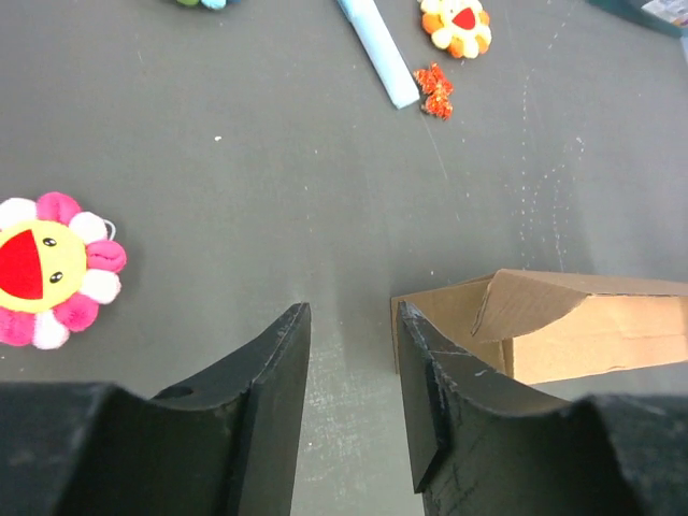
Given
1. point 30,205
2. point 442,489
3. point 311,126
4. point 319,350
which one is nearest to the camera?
point 442,489

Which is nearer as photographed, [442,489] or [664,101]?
[442,489]

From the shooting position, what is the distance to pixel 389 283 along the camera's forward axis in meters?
0.28

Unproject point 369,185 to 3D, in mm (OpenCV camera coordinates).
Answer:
(14, -51, 292)

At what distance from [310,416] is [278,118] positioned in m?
0.18

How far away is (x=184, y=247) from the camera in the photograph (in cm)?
22.5

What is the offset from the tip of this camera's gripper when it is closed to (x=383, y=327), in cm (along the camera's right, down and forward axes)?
(2.1, 2.6, 12.5)

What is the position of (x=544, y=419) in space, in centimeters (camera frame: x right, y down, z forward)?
(1.9, 1.6, 4.0)

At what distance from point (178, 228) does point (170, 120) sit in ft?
0.21

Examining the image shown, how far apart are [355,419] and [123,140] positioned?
0.20 metres

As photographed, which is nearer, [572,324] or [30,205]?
[30,205]

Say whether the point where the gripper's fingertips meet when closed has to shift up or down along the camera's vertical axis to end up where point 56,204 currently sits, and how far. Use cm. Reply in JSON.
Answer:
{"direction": "up", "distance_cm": 4.3}

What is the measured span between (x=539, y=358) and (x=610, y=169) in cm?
34.0

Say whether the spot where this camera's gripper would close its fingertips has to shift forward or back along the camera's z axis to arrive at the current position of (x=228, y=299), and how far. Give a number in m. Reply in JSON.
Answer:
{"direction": "forward", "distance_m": 0.081}

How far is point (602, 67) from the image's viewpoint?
486mm

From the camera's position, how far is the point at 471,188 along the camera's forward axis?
340 millimetres

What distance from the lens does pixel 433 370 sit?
87mm

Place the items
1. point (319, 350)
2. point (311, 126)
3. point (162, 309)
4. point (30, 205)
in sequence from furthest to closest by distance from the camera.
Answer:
point (311, 126)
point (319, 350)
point (162, 309)
point (30, 205)

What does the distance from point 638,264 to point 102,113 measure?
0.49 meters

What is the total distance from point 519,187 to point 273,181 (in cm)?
22.7

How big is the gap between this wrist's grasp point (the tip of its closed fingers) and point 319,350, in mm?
109

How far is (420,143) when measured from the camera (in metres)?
0.32

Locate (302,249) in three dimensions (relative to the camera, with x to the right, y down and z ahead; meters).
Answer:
(-0.029, -0.005, 0.258)

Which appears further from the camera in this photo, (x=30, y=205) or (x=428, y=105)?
(x=428, y=105)

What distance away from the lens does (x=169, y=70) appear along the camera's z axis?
0.788 feet

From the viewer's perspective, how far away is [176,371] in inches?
8.33

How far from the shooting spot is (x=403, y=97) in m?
0.31
